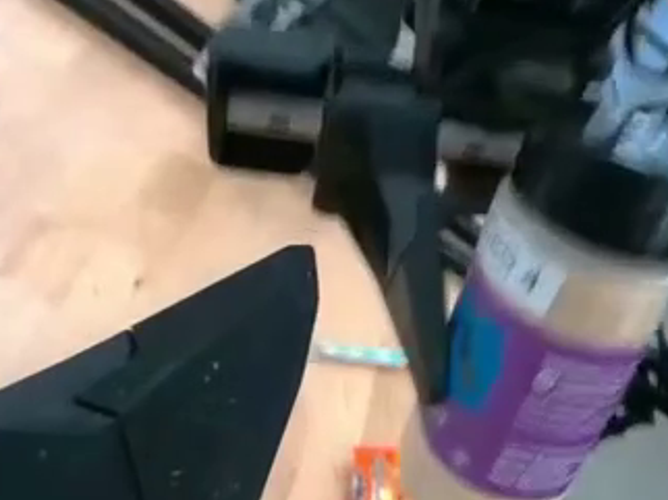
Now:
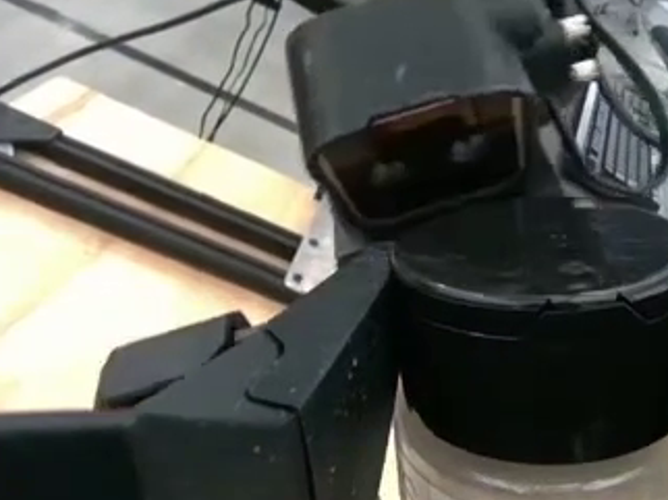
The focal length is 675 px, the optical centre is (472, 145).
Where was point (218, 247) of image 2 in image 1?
[126, 16]
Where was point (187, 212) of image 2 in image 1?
out of view
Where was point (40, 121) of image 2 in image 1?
out of view
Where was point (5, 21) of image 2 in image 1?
out of view
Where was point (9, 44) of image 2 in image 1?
out of view
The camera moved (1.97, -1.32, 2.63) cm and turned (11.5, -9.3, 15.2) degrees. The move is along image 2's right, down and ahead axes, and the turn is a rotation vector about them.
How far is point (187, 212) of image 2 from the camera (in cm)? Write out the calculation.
In image 1: out of view, so can't triangulate
Depth by eye ~ 61.0 cm
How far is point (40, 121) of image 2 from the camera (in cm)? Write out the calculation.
In image 1: out of view, so can't triangulate
Depth by eye ~ 60.4 cm
